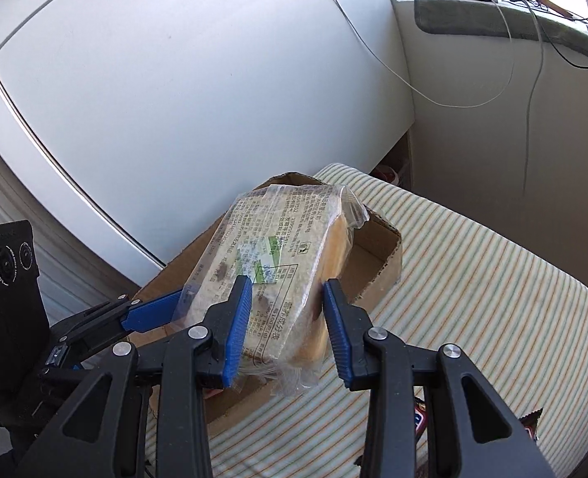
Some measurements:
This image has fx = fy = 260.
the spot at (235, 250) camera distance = 14.0cm
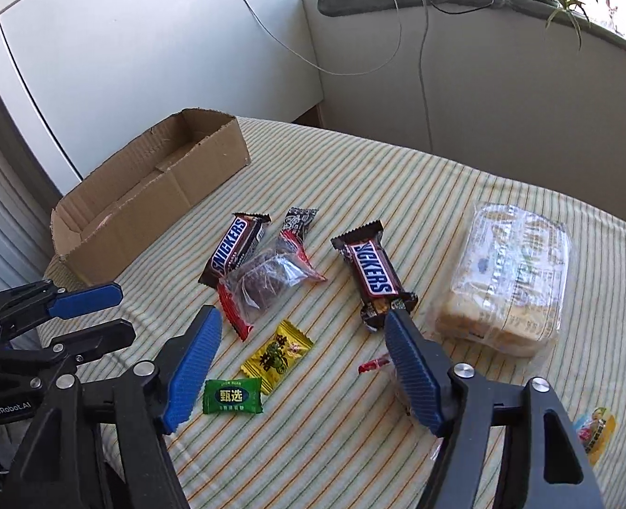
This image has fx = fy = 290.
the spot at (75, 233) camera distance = 31.5cm
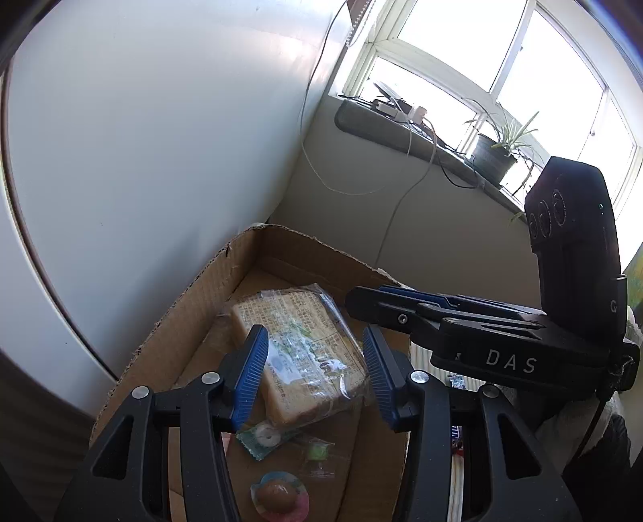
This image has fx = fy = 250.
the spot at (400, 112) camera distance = 55.2cm
